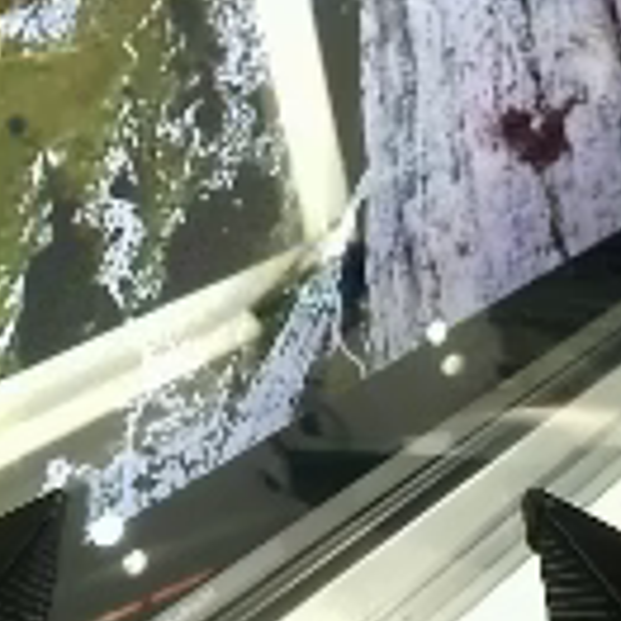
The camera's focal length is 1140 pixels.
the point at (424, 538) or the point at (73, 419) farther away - The point at (424, 538)
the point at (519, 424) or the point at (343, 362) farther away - The point at (519, 424)
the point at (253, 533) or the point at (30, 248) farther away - The point at (253, 533)
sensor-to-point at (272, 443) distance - 378 mm
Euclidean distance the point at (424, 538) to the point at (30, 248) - 201 mm
